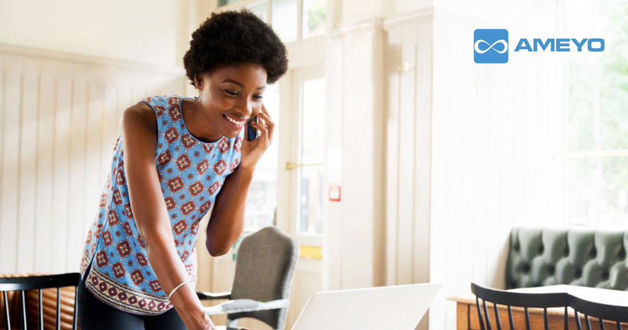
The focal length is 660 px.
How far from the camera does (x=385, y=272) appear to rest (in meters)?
3.74

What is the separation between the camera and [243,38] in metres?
1.24

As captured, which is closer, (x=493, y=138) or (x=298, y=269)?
(x=493, y=138)

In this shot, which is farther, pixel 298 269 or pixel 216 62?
pixel 298 269

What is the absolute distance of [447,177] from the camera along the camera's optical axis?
3.62m

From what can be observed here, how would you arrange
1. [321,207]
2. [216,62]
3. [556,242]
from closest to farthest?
[216,62]
[556,242]
[321,207]

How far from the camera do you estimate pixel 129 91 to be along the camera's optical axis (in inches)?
202

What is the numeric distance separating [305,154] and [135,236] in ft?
11.0

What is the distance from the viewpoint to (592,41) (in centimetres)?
403

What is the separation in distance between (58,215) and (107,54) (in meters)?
1.27

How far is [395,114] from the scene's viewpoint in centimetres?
371

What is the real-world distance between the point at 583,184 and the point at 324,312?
3435 millimetres

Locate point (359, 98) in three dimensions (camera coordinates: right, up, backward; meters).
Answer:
(0.26, 0.39, -3.83)

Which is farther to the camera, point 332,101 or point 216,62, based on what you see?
point 332,101

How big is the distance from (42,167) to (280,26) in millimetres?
1998

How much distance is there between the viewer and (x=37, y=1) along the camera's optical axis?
4695mm

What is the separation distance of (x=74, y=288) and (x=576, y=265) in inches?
121

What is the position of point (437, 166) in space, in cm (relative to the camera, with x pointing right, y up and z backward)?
(67, -1, -355)

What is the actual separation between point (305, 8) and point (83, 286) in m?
3.66

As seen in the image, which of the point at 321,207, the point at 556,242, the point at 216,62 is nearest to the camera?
the point at 216,62

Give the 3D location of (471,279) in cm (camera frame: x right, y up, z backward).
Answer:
(89, -65, -375)

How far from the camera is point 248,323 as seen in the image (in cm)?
486

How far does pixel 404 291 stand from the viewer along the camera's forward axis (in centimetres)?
119
